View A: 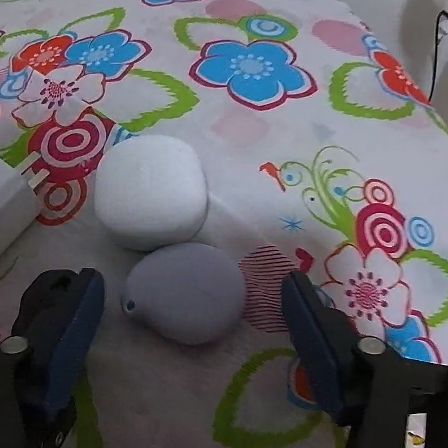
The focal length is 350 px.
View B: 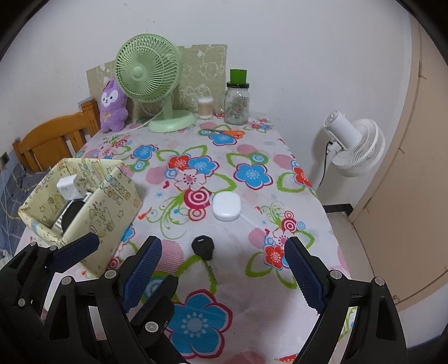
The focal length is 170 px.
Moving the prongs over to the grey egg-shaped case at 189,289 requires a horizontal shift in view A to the right.
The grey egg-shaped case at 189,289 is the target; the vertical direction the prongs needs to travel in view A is down.
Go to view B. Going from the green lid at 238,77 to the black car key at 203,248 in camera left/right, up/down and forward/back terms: 7.3 centimetres left, 42.1 centimetres down and 20.3 centimetres back.
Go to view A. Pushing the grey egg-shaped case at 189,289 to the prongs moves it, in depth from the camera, farther
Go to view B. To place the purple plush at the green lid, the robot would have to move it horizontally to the right in the image.
